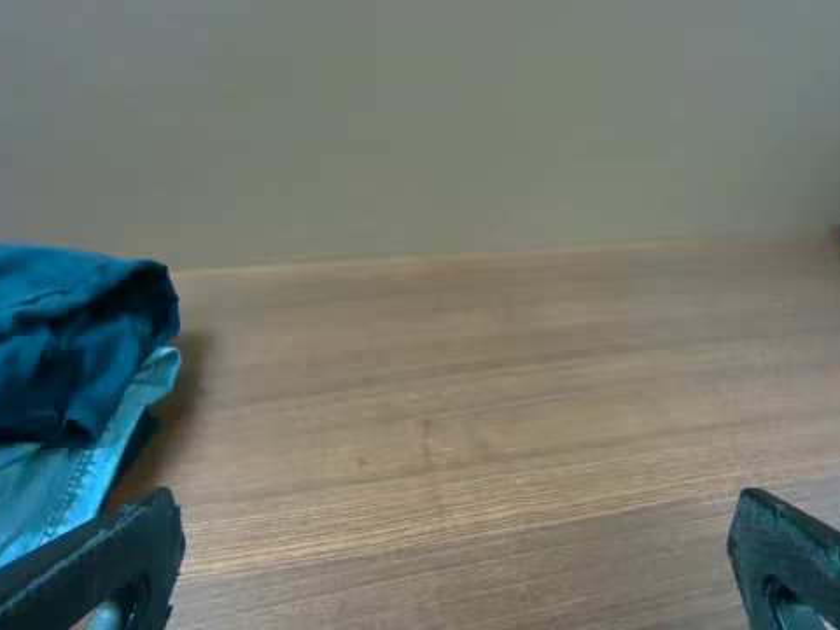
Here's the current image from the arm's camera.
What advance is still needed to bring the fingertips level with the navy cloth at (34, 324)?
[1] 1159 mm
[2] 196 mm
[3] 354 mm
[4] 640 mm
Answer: 2
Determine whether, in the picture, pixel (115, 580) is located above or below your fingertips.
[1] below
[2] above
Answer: 1
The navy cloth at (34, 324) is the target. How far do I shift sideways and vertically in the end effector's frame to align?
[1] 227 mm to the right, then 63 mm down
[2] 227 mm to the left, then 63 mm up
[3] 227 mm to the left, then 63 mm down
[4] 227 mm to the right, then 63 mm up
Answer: 3
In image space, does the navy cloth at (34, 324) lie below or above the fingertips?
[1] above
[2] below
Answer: 1
